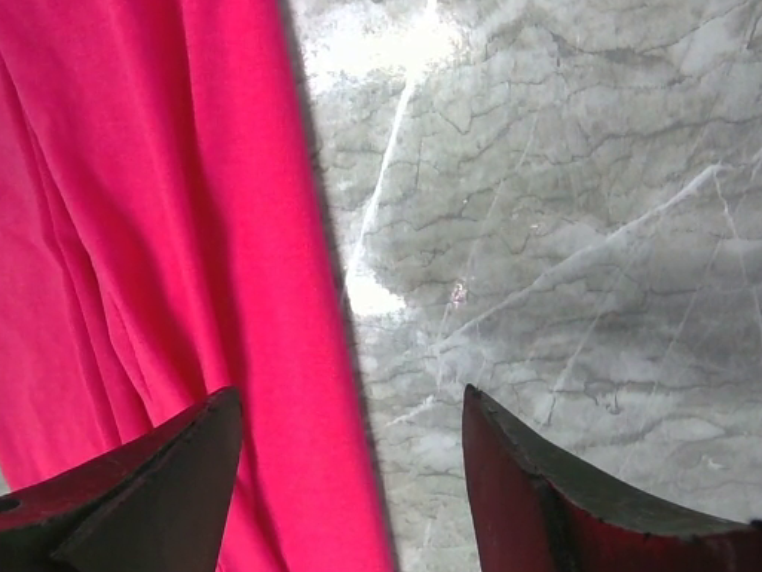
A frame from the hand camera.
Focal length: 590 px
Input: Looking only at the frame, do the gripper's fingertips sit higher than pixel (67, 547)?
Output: Yes.
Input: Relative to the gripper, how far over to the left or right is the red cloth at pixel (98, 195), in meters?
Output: Close to 0.089 meters left.
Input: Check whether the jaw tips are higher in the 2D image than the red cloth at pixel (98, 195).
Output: No.
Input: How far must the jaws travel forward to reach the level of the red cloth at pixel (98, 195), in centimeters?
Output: 8.3 centimeters.
